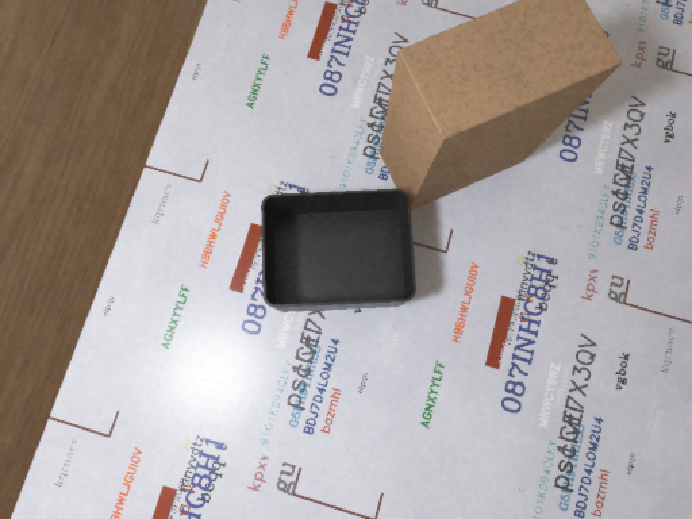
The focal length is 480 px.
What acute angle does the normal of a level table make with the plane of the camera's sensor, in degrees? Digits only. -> 80
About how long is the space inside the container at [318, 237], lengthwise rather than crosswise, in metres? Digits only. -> 0.105
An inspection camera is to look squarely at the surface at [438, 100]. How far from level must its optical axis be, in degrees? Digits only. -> 90
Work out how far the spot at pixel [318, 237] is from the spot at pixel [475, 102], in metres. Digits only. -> 0.181
